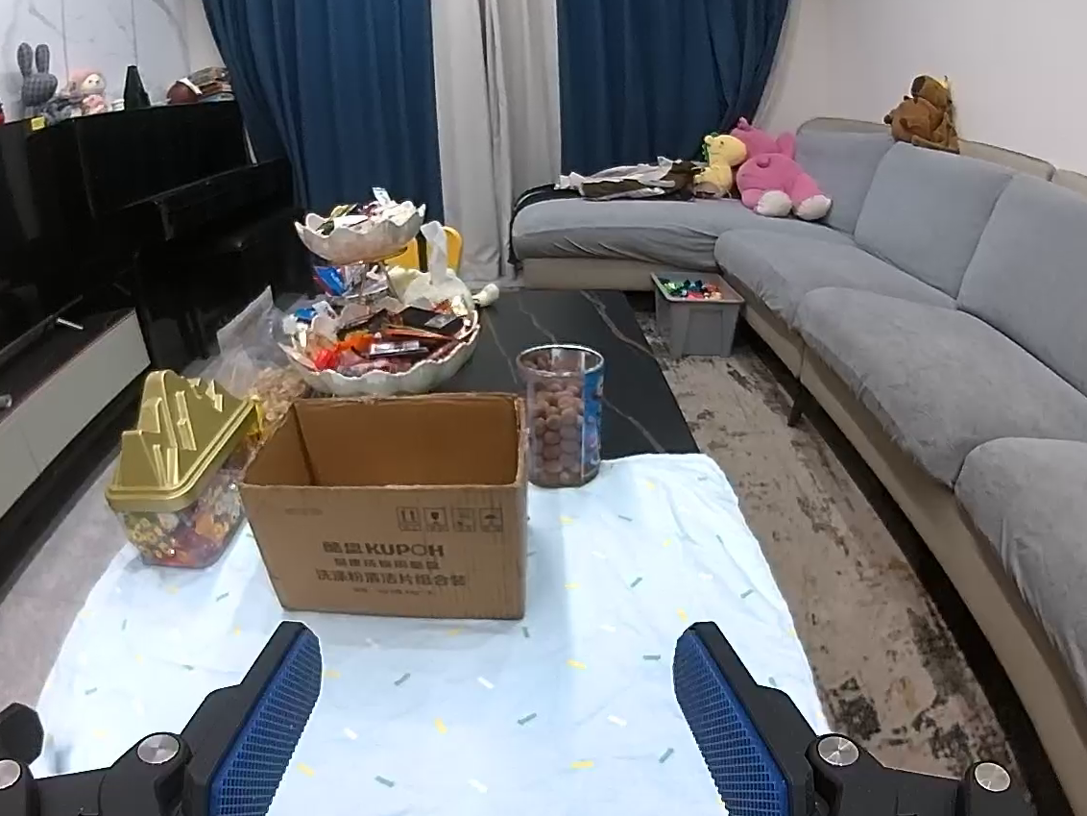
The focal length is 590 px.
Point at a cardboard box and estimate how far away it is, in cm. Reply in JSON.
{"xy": [374, 505], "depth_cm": 44.4}
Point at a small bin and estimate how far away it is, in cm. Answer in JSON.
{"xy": [181, 461], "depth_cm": 55.3}
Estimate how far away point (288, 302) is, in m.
2.71
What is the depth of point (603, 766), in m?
0.39
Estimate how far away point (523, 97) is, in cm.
240.1
